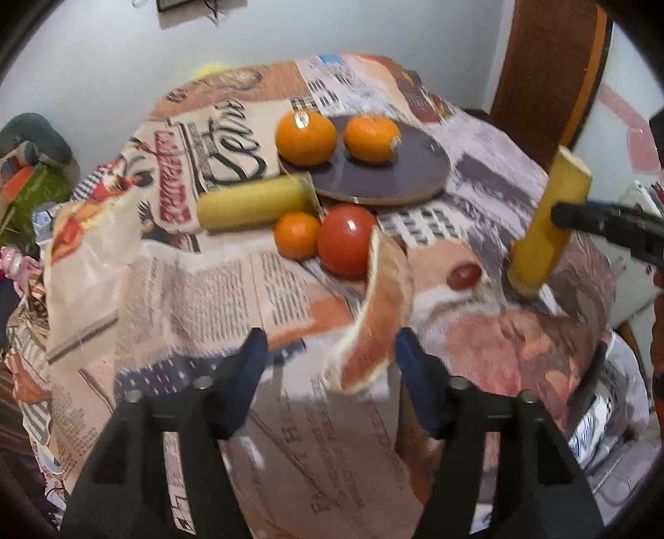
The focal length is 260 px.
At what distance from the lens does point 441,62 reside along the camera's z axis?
3.992 ft

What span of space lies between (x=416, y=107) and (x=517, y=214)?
10.96 inches

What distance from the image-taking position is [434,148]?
0.894 feet

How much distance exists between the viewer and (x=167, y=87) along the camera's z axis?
2.657 feet

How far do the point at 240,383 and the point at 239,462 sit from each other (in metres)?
0.084

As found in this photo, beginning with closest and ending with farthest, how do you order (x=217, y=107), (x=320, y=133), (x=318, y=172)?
(x=320, y=133) < (x=318, y=172) < (x=217, y=107)

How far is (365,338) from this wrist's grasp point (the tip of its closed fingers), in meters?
0.019

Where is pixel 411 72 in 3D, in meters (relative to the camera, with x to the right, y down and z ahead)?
(0.457, -1.138, 1.115)

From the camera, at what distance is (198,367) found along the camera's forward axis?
13.8cm

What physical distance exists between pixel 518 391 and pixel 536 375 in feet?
0.070

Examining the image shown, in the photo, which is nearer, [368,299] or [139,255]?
[368,299]

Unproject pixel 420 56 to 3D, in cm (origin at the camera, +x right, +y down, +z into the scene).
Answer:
(56.8, -136.5, 115.0)

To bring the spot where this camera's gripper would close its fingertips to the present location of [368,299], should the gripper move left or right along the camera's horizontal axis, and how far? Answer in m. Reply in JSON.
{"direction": "right", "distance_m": 0.019}

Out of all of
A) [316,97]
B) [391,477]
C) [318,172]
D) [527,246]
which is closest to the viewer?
[391,477]

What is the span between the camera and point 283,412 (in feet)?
0.425

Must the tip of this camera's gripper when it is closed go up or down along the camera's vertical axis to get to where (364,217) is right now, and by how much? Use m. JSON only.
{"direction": "up", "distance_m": 0.069}

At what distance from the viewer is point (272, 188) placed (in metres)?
0.192

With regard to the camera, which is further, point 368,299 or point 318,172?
point 318,172

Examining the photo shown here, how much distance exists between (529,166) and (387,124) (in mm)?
284

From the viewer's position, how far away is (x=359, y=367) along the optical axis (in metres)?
0.116

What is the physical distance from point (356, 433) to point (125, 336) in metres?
0.185

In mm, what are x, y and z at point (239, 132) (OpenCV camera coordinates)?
(-136, -198, 318)

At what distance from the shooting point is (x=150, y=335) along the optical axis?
143 millimetres

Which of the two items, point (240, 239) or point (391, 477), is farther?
point (240, 239)

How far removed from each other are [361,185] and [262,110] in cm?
26.6

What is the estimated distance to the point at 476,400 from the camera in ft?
0.205

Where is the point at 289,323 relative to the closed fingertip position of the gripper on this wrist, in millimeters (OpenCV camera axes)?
(-29, 3, 35)
